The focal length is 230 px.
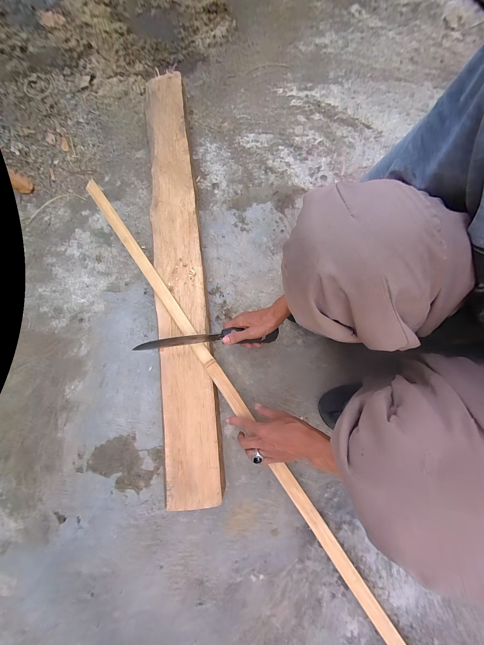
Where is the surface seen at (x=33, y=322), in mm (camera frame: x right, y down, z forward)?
(-538, 1, 587)

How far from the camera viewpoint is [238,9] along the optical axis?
766 mm

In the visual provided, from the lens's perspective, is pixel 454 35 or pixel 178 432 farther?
pixel 454 35

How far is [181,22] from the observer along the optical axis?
763mm

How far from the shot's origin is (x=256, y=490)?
1.656 ft

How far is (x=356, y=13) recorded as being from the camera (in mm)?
774

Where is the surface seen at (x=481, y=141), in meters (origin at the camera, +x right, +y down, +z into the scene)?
(0.180, -0.136, 0.171)

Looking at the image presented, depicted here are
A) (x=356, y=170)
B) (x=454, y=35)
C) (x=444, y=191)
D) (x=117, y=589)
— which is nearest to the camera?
(x=444, y=191)

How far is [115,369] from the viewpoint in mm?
562

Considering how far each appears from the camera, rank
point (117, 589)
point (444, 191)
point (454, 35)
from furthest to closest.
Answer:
point (454, 35) → point (117, 589) → point (444, 191)

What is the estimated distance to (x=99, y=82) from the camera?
2.354 ft

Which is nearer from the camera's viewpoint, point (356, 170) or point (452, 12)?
point (356, 170)

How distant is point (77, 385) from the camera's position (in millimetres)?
558

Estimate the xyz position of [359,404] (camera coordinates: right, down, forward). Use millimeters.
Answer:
(128, 89, 247)

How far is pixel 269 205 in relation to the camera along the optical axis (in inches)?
25.02

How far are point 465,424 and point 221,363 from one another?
452mm

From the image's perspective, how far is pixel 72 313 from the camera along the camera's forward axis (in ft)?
1.936

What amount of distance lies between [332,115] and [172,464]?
1042 millimetres

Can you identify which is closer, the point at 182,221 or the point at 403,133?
the point at 182,221

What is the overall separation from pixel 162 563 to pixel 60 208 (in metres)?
0.918

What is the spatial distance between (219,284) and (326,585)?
698 mm

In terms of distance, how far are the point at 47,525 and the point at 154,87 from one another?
112.8 cm

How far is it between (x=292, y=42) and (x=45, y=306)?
113.0 centimetres
